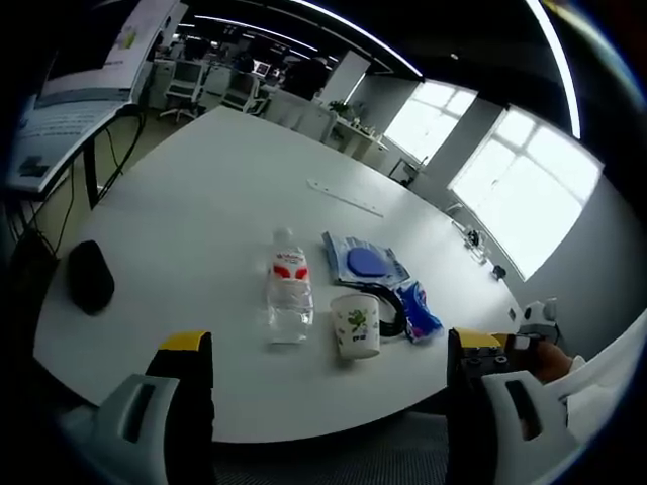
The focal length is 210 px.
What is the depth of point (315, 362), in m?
0.245
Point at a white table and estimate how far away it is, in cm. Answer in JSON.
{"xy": [203, 193], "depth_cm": 35.5}
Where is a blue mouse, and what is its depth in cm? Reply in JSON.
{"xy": [366, 262], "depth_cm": 45.2}
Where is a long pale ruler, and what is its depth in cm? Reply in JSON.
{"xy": [344, 198], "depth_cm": 67.2}
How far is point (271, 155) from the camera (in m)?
0.643
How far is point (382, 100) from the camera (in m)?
4.520
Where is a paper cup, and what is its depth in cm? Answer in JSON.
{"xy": [357, 322], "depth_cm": 26.1}
